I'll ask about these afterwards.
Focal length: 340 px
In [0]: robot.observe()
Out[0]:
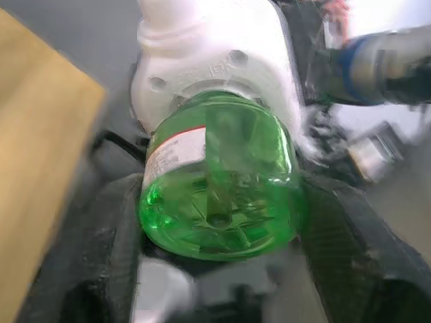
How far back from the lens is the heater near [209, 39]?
0.10 m.
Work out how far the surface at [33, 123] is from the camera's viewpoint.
0.38 m.
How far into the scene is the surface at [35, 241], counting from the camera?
0.30 m.
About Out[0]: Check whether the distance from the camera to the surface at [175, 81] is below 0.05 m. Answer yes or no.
No.
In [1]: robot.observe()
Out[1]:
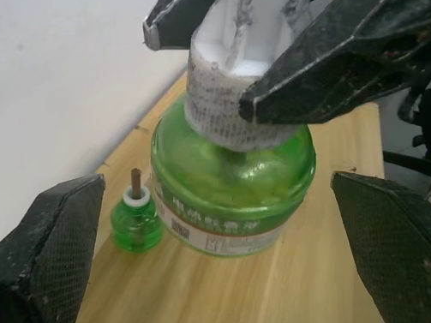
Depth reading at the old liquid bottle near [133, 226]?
0.28 m.
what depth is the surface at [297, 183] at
0.10 m.
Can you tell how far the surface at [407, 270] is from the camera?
0.07 m.
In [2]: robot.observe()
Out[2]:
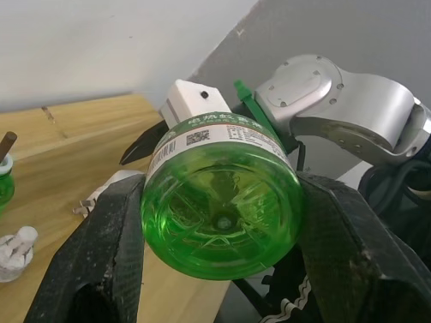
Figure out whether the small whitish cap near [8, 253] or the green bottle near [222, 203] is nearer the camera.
The green bottle.
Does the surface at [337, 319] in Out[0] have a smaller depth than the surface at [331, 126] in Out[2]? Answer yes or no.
Yes.
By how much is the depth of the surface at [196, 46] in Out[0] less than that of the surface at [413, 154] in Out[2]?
0.18 m.
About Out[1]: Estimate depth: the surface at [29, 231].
0.06 m.
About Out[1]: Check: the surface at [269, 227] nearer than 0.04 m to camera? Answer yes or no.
No.
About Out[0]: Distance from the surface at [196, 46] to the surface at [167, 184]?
0.04 m.
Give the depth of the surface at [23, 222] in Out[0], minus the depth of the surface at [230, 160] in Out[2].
0.22 m.
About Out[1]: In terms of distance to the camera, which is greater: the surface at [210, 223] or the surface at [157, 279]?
The surface at [157, 279].
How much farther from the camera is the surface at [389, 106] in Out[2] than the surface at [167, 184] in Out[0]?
0.18 m.
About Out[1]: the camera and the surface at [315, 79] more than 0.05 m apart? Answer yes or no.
Yes.
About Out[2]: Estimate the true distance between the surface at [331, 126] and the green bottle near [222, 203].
0.20 m.
